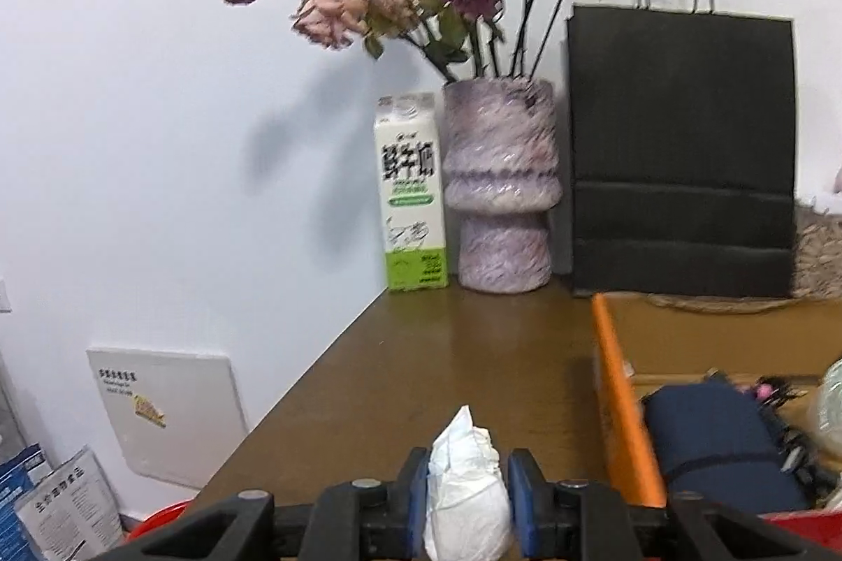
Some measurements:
between the white tissue seen at (466, 499) and the black paper bag seen at (683, 112) which is further from camera -> Looks like the black paper bag.
The milk carton seen at (407, 146) width? -> About 7.1 centimetres.
The orange-edged cardboard box seen at (652, 341) is how far from the camera? -> 36.8 centimetres from the camera.
Tell me the distance from the viewpoint to the milk carton seen at (407, 146). -> I'd say 57.1 centimetres.
